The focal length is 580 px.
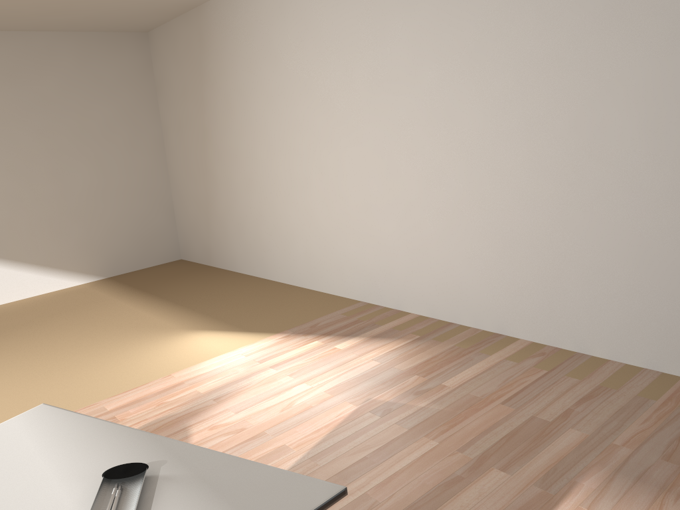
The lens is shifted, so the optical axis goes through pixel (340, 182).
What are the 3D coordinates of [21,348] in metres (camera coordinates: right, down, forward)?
(-2.33, 1.21, 4.27)

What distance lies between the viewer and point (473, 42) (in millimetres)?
3295

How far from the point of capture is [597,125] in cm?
282

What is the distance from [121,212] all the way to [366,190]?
344 cm

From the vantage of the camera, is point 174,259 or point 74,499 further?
point 174,259

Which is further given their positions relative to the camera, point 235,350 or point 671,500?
point 235,350

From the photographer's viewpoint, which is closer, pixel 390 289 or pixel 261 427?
pixel 261 427

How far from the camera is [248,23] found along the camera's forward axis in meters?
5.01

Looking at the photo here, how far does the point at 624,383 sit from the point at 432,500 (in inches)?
47.4

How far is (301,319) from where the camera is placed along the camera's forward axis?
416cm

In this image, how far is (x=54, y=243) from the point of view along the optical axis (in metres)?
5.99

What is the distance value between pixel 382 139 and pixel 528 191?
1.14m

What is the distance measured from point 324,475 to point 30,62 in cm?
525

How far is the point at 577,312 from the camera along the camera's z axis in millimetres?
3057

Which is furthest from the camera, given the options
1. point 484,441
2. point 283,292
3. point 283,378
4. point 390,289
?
point 283,292

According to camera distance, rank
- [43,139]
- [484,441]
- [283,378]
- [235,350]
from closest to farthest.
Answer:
[484,441], [283,378], [235,350], [43,139]

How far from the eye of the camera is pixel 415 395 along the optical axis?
2.83 metres

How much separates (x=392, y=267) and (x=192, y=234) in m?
3.17

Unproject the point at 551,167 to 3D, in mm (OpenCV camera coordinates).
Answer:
(1101, -82, 3042)

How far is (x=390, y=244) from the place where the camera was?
4076mm

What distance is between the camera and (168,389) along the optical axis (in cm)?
324

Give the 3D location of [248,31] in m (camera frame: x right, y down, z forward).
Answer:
(-0.79, -1.30, 5.04)

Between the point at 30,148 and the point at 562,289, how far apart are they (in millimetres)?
5169
